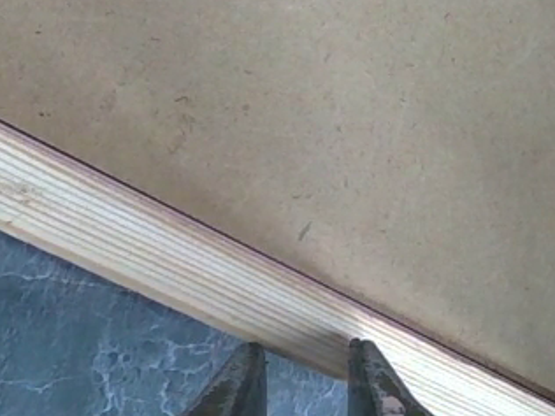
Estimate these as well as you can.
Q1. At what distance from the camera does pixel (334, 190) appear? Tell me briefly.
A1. From the viewpoint of this photo, pixel (334, 190) is 15.4 cm away.

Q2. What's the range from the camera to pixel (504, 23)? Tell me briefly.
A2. The distance from the camera to pixel (504, 23) is 15.9 cm.

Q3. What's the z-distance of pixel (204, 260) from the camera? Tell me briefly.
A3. The depth of pixel (204, 260) is 14.0 cm.

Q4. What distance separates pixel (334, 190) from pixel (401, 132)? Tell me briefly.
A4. The vector from pixel (334, 190) to pixel (401, 132) has a length of 1.8 cm.

